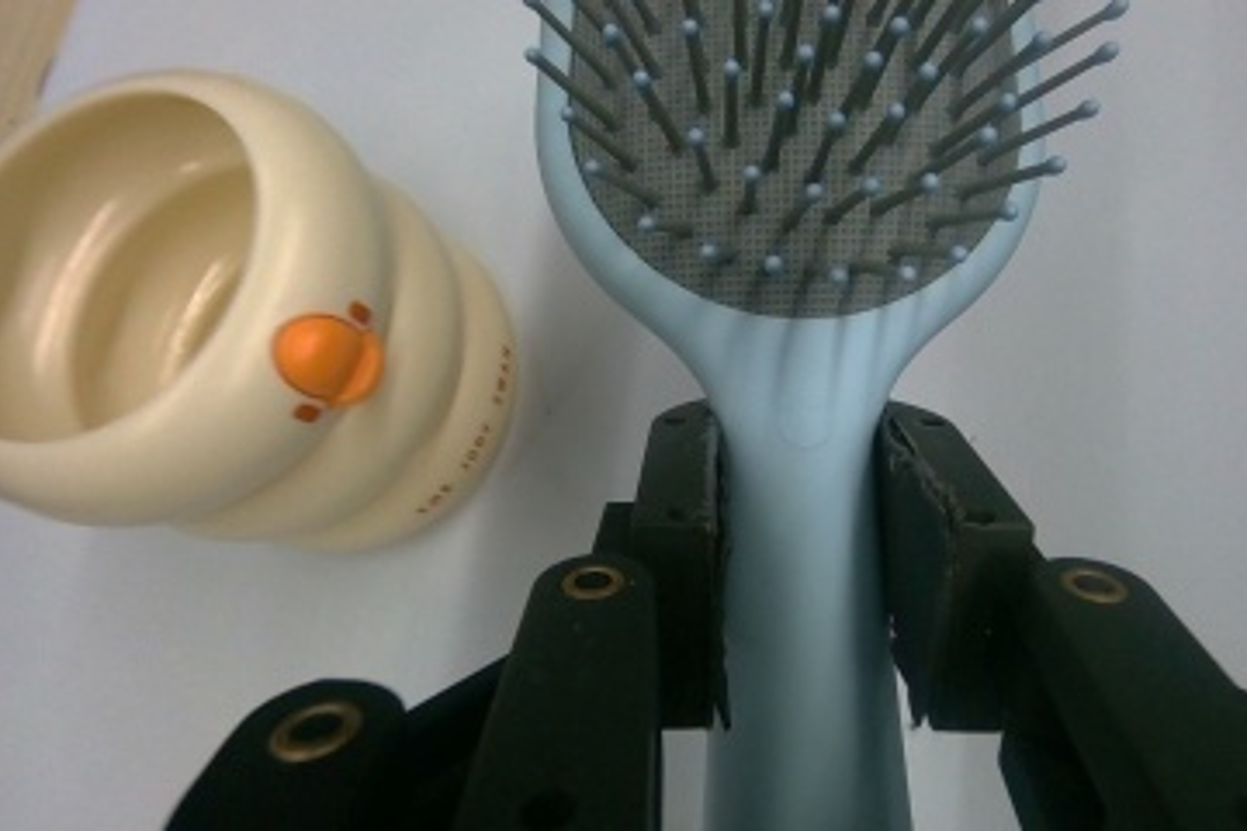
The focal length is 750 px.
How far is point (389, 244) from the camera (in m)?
0.170
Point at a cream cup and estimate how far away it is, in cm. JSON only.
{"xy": [254, 334], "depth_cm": 13.9}
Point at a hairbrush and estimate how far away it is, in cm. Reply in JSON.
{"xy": [794, 164], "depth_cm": 8.2}
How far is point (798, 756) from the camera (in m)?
0.072
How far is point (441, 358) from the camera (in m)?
0.185
